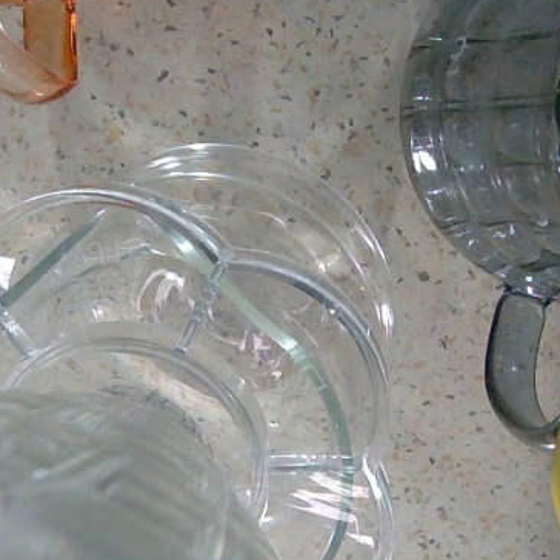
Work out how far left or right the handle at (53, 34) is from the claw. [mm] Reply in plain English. 74 mm left.
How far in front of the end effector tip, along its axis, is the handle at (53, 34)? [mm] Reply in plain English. 91 mm along the approach axis.
